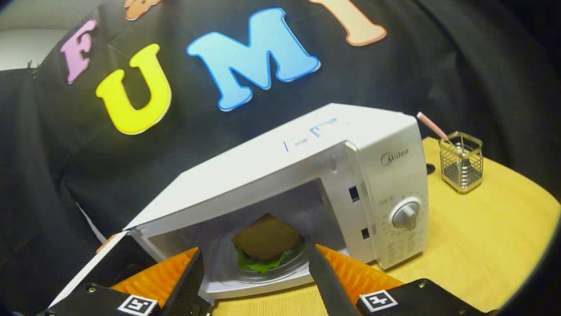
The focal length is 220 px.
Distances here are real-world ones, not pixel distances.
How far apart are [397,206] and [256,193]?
15.2 centimetres

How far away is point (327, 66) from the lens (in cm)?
58.0

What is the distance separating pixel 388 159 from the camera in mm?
186

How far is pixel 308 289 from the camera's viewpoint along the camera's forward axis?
29.4 centimetres

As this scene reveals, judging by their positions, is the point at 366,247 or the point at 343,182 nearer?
the point at 343,182

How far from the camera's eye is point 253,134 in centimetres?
63.7

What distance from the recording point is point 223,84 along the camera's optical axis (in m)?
0.594

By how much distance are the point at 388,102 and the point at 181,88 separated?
65.2 centimetres

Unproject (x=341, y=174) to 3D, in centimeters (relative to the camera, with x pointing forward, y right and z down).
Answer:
(20.5, 5.9, 1.8)

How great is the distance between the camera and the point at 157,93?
0.594 meters

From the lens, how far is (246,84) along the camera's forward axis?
59.5 centimetres

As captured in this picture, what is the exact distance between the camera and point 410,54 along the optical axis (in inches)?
21.94

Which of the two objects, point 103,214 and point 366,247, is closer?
point 366,247

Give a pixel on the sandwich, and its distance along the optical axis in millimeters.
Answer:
(266, 244), 332 millimeters

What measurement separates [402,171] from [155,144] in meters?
0.700

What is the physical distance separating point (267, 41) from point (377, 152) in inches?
21.88

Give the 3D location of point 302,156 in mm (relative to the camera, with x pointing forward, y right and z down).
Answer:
(202, 21, -2)

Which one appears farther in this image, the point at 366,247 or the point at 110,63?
the point at 110,63

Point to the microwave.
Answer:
[302, 185]
